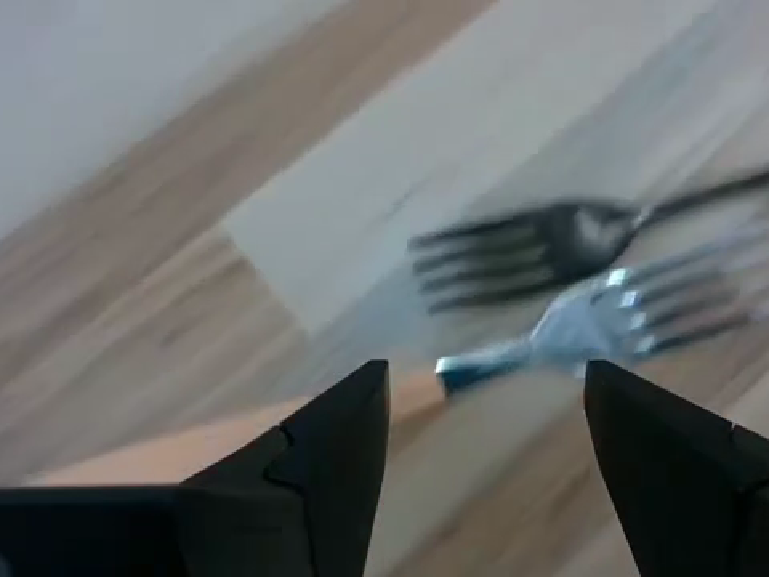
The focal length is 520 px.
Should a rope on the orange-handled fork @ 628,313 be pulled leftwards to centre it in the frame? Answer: yes
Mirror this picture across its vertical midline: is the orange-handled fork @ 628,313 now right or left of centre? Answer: left
